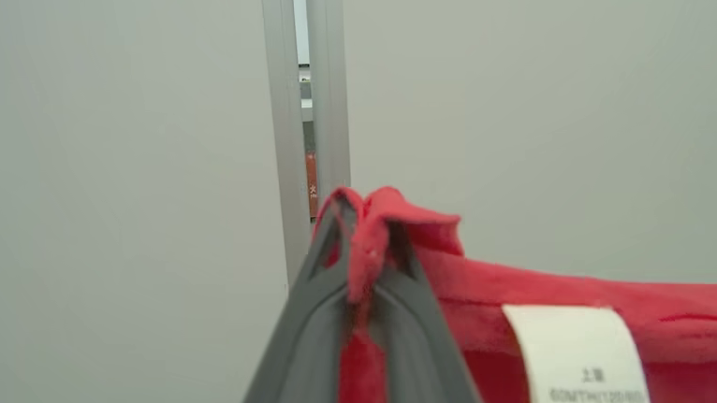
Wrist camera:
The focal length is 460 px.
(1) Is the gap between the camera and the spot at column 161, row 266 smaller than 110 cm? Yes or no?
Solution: Yes
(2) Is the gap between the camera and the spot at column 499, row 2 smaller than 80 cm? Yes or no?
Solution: Yes
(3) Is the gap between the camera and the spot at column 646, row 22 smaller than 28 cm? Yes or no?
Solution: No
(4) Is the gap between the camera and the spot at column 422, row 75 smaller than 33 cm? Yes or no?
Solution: No
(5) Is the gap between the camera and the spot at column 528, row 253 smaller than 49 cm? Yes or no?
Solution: No
